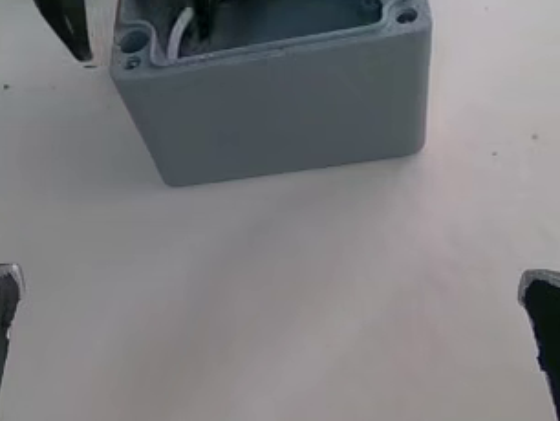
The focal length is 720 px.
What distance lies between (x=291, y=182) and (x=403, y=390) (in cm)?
6.5

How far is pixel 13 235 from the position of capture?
194 mm

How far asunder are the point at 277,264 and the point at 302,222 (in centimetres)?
1.4

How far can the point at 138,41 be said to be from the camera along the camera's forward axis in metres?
0.169

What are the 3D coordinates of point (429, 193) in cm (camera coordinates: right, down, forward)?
(3.6, -0.4, 18.1)

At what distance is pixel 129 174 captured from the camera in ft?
0.658

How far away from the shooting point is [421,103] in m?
0.175

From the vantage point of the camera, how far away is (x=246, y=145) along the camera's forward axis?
182 mm

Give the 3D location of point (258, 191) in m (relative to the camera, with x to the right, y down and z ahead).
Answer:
(-0.006, -0.005, 0.190)

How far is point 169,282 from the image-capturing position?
17.6 centimetres

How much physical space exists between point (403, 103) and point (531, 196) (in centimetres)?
3.7

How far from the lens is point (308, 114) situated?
6.85 inches

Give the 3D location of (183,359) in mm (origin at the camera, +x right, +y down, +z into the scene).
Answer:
(-22, 34, 162)

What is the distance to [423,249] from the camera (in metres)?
0.171

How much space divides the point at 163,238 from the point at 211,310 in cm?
2.6

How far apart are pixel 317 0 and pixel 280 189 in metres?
0.064

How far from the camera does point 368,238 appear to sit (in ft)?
0.577

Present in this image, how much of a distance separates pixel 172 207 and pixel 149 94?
0.120 ft
